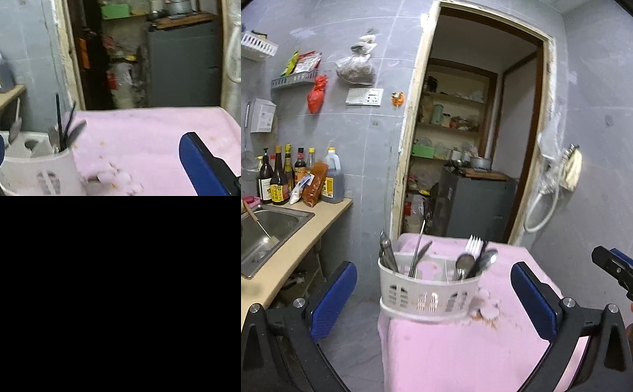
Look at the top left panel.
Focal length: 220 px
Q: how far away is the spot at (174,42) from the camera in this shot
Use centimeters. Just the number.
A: 118.0
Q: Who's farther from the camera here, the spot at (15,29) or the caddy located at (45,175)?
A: spot at (15,29)
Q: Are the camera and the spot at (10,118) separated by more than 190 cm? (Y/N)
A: N
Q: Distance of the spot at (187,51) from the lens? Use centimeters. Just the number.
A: 119.8
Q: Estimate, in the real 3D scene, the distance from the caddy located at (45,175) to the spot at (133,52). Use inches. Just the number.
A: 75.8
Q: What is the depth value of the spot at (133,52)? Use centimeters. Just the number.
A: 213.9
